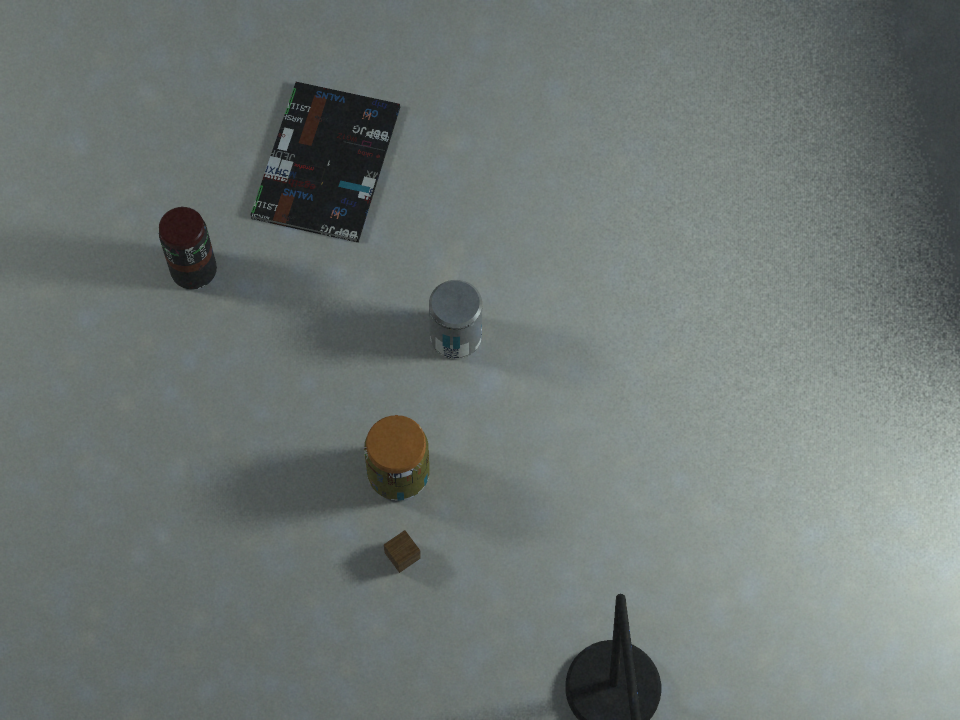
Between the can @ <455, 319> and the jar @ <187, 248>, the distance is 0.39 metres.
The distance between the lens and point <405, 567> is 2.47 metres.
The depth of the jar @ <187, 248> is 2.54 metres.
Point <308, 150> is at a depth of 2.74 metres.
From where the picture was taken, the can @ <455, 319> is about 2.51 metres away.
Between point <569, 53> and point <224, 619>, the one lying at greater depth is point <569, 53>.
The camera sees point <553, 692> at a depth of 2.41 metres.
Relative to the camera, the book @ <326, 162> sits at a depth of 2.73 metres.
